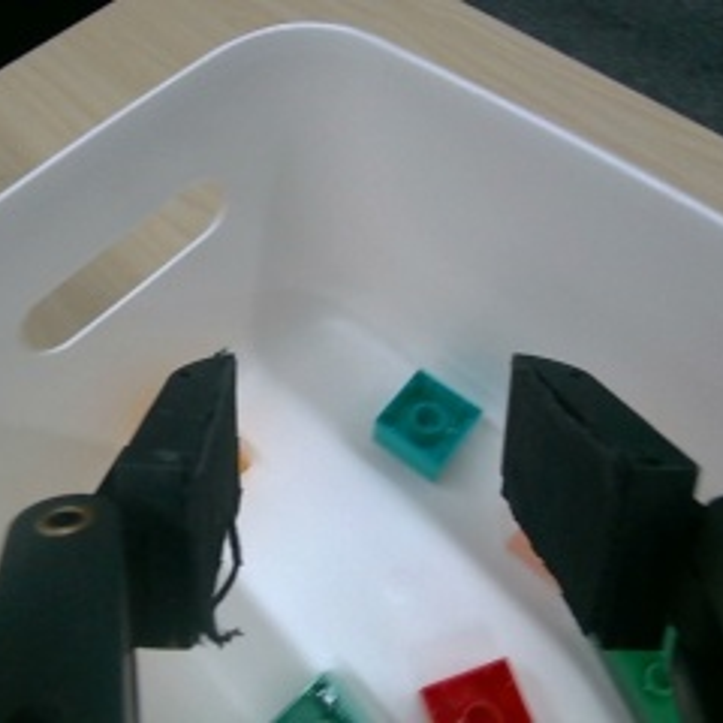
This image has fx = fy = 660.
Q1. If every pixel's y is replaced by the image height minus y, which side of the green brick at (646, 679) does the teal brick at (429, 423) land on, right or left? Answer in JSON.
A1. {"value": "left"}

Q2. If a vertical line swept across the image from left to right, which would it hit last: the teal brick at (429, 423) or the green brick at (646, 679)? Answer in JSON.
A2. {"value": "the green brick"}

